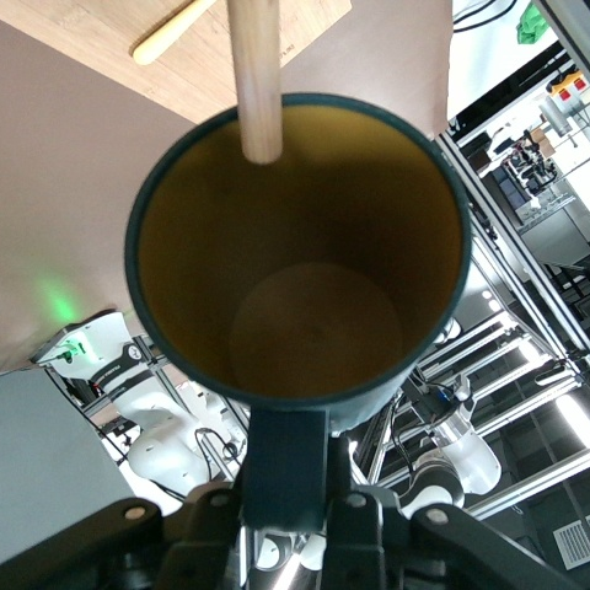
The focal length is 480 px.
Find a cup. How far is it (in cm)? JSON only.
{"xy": [294, 282], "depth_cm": 20.0}
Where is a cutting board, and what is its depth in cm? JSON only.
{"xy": [95, 31], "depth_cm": 38.3}
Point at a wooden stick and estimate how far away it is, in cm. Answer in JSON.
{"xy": [256, 140], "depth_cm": 11.7}
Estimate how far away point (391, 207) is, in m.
0.147
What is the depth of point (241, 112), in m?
0.110
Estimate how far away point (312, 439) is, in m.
0.116
